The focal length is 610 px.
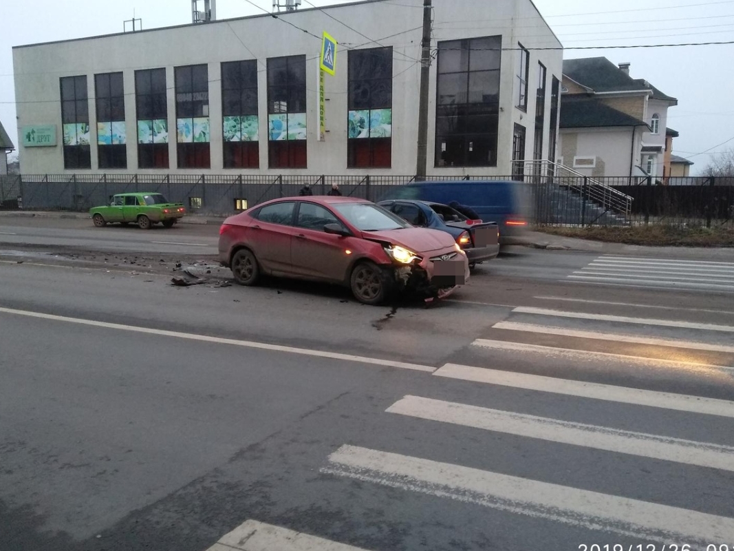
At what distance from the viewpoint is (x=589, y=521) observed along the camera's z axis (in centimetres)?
336

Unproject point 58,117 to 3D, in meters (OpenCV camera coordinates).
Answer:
(-20.37, -10.41, 40.11)

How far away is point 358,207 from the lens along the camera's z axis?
10.1m

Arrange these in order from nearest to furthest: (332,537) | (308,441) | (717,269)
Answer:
(332,537) → (308,441) → (717,269)

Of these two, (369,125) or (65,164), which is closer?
(369,125)

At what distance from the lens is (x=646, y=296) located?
1055cm

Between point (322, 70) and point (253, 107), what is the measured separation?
5625mm

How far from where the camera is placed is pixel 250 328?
26.0 ft

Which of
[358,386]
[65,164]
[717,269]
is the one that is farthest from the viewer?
[65,164]

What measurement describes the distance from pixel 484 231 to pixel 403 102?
18.9 meters

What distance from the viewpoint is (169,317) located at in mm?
8574

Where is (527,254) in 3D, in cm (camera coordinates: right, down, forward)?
(476, -62, 1791)

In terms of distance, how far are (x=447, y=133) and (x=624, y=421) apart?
84.7ft

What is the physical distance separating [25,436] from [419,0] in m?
28.8

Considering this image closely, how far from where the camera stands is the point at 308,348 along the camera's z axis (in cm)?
702

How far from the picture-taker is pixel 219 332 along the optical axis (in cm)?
776

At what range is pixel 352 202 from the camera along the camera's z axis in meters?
10.2

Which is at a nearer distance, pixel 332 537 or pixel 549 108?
pixel 332 537

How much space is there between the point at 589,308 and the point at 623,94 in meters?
43.7

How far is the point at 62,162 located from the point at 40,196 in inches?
116

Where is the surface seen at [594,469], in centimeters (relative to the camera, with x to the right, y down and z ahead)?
(150, 128, 397)

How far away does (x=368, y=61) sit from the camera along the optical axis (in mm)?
30501

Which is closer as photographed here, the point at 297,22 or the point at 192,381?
the point at 192,381
